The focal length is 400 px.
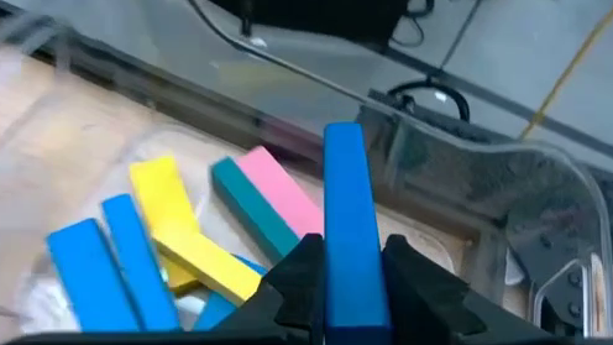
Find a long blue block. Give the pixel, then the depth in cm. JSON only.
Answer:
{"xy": [351, 236], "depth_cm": 10.4}

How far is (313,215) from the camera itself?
0.788ft

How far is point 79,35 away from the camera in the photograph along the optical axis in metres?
0.267

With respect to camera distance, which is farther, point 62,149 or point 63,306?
point 62,149

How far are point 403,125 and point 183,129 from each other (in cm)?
14.3

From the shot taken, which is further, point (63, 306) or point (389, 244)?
point (63, 306)

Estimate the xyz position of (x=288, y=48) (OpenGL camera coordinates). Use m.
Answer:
(-0.062, 0.442, -1.447)

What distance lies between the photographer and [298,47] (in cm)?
146.0

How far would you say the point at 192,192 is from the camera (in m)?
0.250

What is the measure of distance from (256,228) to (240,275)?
0.039m

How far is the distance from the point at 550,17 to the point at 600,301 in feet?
7.049

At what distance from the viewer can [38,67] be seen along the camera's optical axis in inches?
10.62

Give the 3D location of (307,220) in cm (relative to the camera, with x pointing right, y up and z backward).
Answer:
(0.1, -2.9, -23.8)

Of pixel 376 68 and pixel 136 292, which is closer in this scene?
pixel 136 292

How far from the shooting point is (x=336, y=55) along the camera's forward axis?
4.870 ft

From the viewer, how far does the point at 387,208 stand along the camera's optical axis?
0.887 ft

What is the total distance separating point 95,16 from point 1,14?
53 millimetres

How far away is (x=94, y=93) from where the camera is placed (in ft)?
0.883
